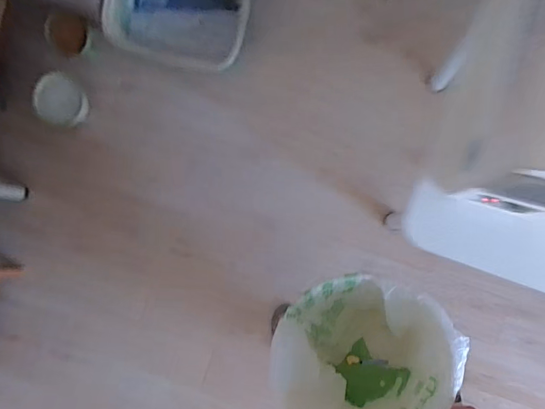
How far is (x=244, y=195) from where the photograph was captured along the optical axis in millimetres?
1267

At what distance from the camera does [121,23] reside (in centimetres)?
129.7

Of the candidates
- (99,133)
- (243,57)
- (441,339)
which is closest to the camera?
(441,339)

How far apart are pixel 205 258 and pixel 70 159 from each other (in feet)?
1.866

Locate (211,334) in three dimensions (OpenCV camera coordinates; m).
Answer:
(-0.198, 0.432, 1.301)

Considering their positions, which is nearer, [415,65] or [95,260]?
[415,65]

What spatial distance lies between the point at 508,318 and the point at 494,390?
0.226 meters

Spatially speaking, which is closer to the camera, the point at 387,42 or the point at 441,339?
the point at 441,339

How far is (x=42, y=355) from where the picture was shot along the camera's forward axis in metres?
1.297

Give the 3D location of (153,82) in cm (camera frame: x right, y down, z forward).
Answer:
(-34.9, -35.6, 131.1)

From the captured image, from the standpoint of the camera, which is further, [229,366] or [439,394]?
[229,366]

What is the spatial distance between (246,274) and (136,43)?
2.417ft

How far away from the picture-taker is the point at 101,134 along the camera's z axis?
1.355m

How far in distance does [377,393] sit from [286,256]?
608 millimetres

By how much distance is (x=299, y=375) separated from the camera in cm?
60.8

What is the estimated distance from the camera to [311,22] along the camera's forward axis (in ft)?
3.947

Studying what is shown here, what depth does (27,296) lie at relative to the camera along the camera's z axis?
1.247 meters

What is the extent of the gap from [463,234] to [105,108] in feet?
3.887

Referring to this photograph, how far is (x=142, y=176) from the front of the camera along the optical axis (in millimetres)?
1435

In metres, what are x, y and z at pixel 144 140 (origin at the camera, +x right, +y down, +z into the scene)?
(-0.405, -0.198, 1.385)

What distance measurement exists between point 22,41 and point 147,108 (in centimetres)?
34.8

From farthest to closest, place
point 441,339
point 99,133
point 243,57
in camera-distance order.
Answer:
point 99,133
point 243,57
point 441,339

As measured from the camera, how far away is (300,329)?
24.47 inches
